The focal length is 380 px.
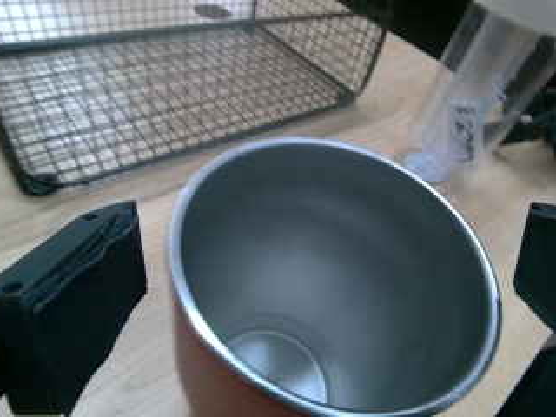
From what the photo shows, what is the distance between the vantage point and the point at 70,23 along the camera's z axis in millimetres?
418

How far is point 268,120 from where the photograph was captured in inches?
14.11

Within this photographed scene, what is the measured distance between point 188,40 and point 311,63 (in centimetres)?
14.6

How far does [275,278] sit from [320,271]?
2.1 cm

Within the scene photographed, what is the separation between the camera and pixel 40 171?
0.264 metres

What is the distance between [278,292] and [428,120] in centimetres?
21.3

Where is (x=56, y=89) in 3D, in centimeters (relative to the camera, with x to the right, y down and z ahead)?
(-18.8, -10.1, 32.4)

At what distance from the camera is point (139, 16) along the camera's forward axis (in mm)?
462

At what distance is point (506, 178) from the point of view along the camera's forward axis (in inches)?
14.64

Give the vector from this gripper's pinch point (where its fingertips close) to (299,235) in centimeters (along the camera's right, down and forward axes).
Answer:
(-0.4, 1.0, 5.6)

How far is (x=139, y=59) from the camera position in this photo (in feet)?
1.271

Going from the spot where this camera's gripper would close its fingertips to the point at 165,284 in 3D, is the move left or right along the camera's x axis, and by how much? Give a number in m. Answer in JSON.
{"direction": "left", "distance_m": 0.080}

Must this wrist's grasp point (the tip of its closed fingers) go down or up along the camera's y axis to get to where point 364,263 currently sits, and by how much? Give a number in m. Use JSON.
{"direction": "down", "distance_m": 0.022}

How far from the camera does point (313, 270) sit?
0.173 m

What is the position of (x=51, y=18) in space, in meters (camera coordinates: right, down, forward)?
(-0.245, -0.206, 0.413)

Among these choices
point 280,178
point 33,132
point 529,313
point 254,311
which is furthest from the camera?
point 33,132

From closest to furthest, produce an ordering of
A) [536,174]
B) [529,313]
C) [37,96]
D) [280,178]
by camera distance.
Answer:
[280,178], [529,313], [37,96], [536,174]

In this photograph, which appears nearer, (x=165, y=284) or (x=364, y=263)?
(x=364, y=263)

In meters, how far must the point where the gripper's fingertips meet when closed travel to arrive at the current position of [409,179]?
0.050

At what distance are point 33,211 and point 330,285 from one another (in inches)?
7.74

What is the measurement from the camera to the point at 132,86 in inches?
13.96

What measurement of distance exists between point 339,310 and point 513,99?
21.6 centimetres

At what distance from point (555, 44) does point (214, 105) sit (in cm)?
27.0

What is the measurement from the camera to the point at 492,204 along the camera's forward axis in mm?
338

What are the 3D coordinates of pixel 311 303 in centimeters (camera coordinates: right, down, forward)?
(1.6, 4.5, 17.8)

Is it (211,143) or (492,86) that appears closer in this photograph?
(492,86)

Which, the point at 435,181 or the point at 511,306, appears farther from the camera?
the point at 435,181
